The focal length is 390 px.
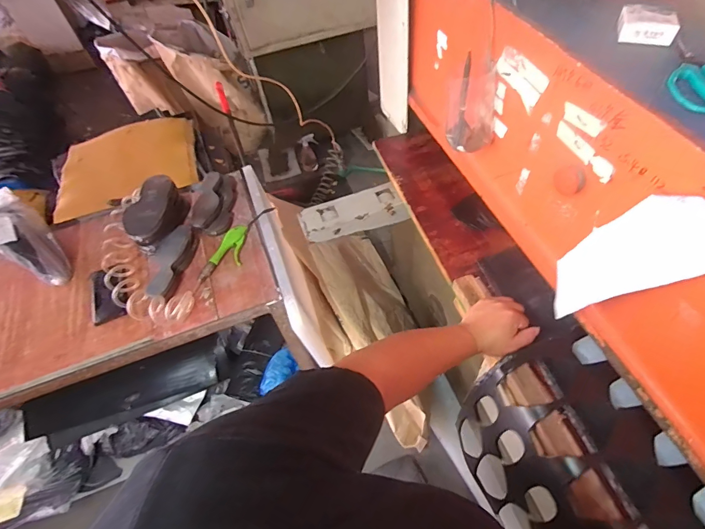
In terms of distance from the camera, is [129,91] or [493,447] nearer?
[493,447]

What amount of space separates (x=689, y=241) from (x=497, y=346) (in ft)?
0.848

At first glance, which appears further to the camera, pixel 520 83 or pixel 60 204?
pixel 60 204

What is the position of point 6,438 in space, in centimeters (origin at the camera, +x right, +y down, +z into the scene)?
(-99.2, 50.4, 120.5)

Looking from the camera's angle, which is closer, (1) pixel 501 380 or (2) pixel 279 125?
(1) pixel 501 380

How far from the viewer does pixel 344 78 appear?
6.203ft

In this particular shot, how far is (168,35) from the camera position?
2.164 m

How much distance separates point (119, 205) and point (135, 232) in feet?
0.501

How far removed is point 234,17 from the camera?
4.632 ft

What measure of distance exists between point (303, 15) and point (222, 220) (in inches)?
37.40

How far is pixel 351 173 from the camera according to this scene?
7.113ft

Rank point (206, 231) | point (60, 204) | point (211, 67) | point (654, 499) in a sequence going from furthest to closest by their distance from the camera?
1. point (211, 67)
2. point (60, 204)
3. point (206, 231)
4. point (654, 499)

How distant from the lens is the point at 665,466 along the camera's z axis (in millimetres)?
429

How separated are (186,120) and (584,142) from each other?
2199 mm

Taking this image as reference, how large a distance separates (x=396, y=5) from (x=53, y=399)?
137.8 centimetres

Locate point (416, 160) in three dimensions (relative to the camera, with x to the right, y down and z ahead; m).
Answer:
(0.142, -0.224, 0.842)

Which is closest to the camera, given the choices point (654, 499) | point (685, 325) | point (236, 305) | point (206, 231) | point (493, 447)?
point (685, 325)

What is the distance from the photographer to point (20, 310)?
102.5 centimetres

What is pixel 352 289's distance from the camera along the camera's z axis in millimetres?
1196

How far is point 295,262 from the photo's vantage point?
3.878ft

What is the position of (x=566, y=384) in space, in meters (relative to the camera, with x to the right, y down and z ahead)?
(0.306, 0.170, 0.529)

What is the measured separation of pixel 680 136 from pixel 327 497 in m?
0.407

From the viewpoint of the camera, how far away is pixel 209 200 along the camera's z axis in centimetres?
110.5
